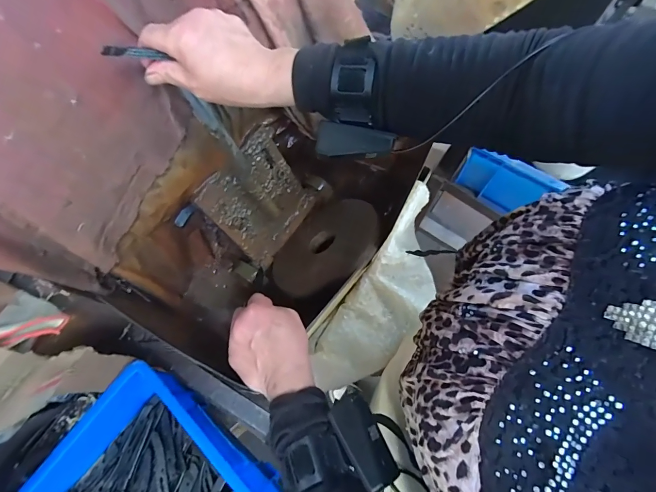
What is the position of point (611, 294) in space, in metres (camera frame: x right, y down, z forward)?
(0.153, 0.026, 0.187)

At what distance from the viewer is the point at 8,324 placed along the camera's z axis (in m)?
0.335

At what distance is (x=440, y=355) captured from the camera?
0.231 m

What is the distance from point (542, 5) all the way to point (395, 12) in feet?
1.707

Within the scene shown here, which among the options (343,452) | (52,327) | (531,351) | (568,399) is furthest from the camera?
(52,327)

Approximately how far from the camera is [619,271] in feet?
0.622

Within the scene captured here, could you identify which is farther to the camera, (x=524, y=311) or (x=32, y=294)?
(x=32, y=294)

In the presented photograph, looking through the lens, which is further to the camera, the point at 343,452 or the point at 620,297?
the point at 343,452

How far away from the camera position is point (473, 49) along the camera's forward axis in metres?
0.267

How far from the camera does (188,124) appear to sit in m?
0.386

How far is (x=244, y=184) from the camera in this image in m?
0.496

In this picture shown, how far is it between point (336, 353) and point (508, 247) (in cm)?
32.9

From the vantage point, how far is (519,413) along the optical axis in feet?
0.587

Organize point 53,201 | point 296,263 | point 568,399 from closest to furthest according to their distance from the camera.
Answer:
point 568,399 < point 53,201 < point 296,263

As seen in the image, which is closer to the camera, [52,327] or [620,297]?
[620,297]

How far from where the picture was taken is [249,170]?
1.534ft

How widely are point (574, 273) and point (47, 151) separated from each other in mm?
425

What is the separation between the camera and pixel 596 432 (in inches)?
5.98

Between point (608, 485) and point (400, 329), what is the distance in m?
0.436

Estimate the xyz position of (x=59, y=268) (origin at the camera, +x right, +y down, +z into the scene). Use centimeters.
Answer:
(-31.9, 2.7, 41.1)

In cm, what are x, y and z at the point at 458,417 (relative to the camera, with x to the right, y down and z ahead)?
(7.4, 9.8, 19.8)

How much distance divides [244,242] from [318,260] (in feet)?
0.393

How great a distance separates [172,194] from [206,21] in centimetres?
19.9
